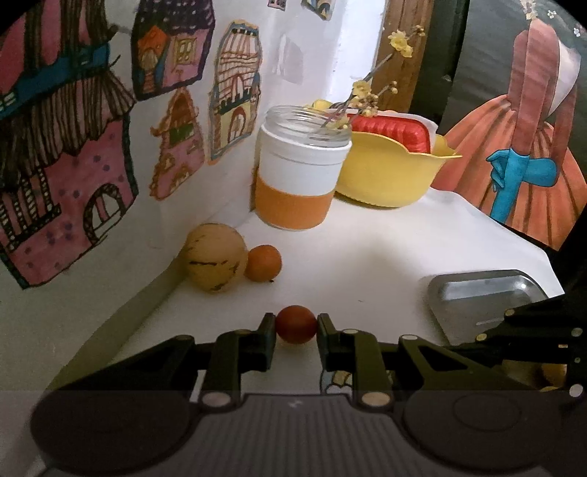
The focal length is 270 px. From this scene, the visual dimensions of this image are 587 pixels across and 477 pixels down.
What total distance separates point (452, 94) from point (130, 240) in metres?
0.727

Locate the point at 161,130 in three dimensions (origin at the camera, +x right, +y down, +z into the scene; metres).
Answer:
(-0.066, -0.061, 0.112)

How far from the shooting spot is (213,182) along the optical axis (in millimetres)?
188

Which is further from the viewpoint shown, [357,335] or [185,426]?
[357,335]

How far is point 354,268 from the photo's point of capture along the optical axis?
0.807 feet

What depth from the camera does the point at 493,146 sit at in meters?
0.539

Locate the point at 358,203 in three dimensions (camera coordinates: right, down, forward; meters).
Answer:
(0.083, -0.068, 0.347)

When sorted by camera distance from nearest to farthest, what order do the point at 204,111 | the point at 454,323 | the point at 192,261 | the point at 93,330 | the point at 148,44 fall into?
1. the point at 148,44
2. the point at 93,330
3. the point at 204,111
4. the point at 192,261
5. the point at 454,323

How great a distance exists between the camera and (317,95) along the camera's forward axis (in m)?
0.368

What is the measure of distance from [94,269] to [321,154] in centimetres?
18.5

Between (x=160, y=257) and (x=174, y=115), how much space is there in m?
0.082

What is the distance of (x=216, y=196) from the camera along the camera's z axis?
0.203 m

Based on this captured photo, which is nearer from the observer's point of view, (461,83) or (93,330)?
(93,330)

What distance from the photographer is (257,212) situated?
0.917 ft

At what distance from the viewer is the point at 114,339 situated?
0.440 ft

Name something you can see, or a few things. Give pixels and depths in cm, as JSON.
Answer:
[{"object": "pale yellow streaked melon-like fruit", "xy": [215, 257], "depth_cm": 17.1}, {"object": "small orange", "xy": [263, 263], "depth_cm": 20.0}, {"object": "metal tray", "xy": [485, 293], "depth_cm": 24.2}, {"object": "small red-brown fruit", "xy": [295, 330], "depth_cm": 15.3}, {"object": "white-and-orange jar", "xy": [299, 172], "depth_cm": 22.4}, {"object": "yellow bowl", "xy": [388, 176], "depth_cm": 28.2}]

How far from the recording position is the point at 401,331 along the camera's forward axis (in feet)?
0.644

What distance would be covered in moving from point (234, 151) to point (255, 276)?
3.96 inches
